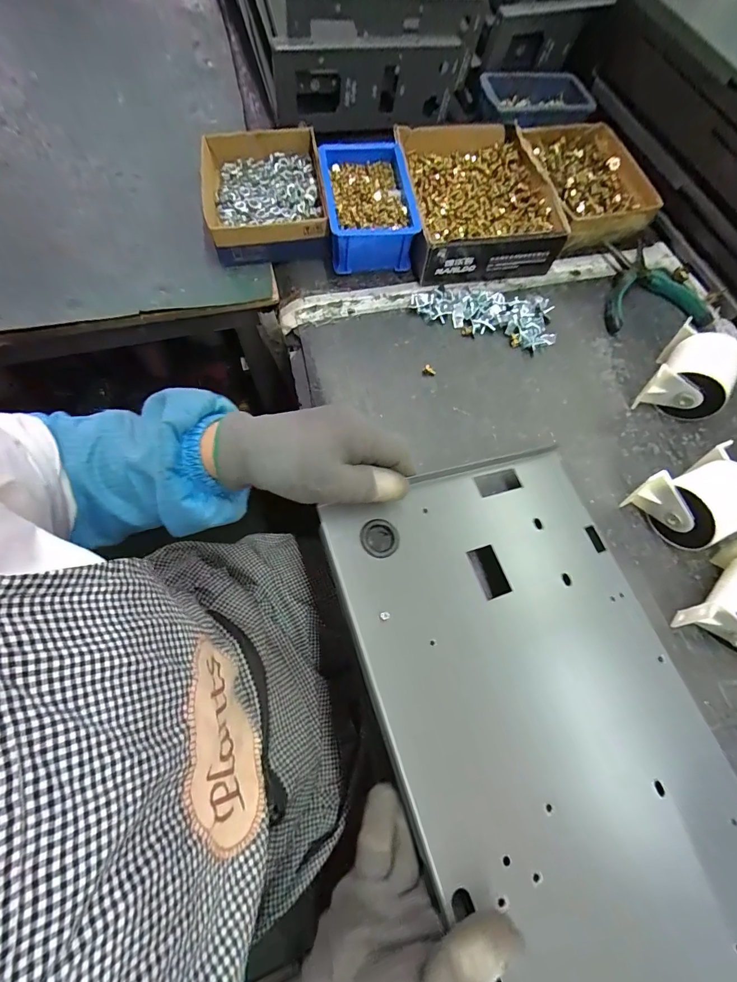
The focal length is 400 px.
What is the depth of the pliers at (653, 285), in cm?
47.9
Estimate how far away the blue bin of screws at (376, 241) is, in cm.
45.8
